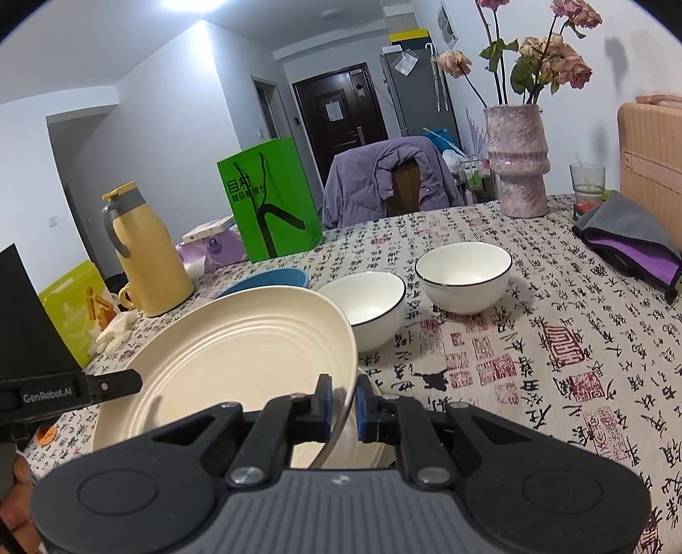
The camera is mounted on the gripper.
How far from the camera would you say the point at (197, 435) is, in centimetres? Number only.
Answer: 7.4
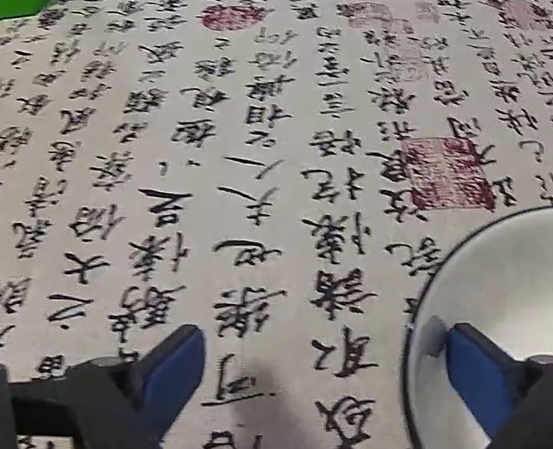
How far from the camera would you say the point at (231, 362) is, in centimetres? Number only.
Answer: 19.2
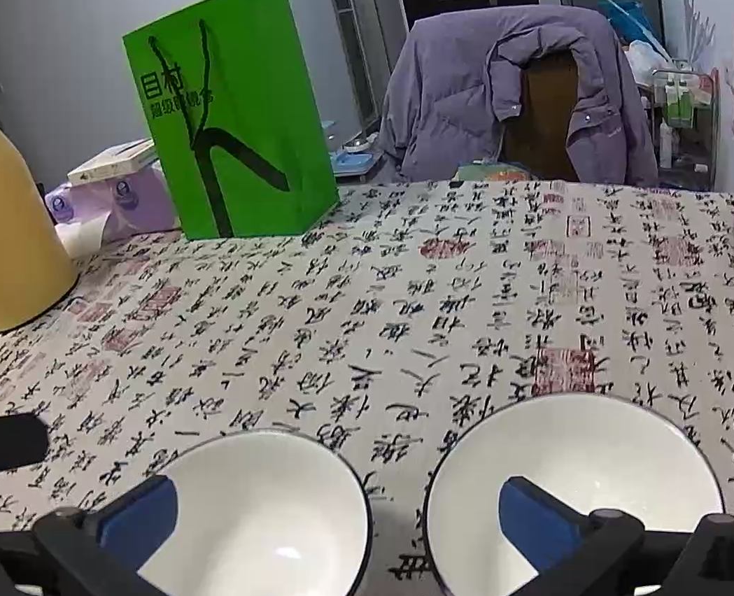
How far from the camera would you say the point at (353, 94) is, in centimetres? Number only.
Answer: 343.2
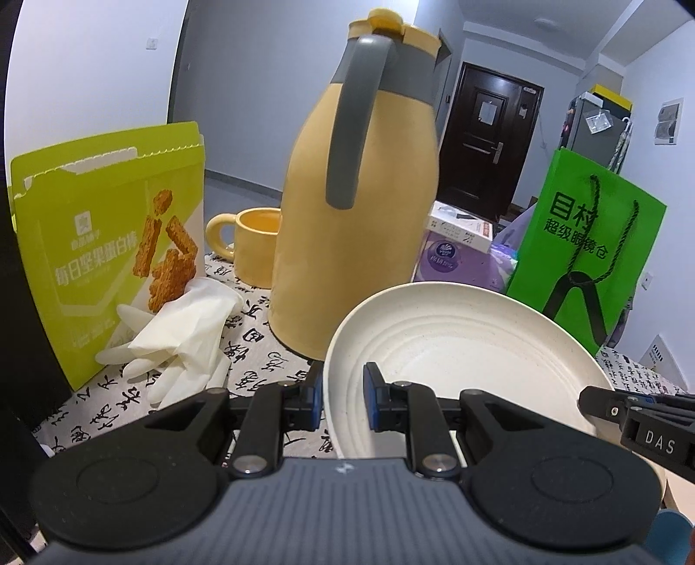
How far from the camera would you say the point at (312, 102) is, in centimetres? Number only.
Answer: 248.5
